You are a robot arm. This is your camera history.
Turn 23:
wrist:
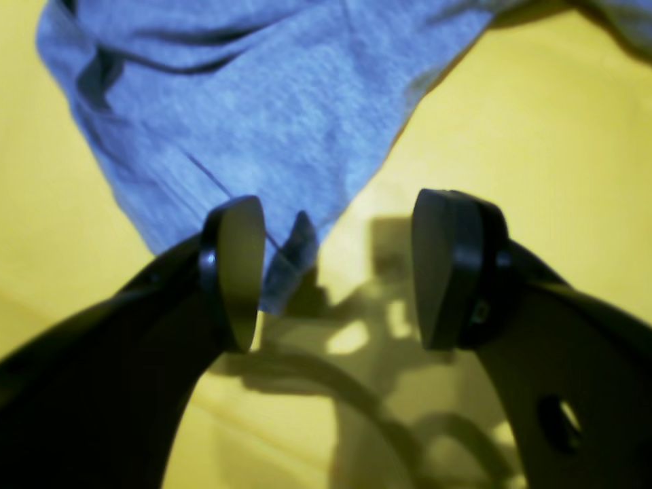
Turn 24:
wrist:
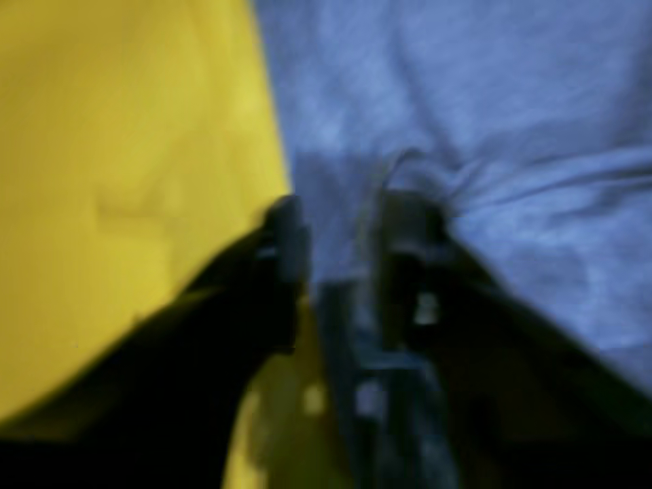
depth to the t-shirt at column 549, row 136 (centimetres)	14
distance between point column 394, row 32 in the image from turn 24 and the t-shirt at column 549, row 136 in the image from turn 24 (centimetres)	8
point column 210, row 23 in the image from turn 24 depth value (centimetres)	17
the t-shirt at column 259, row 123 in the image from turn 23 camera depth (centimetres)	17
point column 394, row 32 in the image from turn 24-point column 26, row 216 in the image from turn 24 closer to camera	point column 394, row 32 in the image from turn 24
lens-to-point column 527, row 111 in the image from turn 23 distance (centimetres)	17
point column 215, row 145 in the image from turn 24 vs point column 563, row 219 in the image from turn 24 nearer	point column 563, row 219 in the image from turn 24
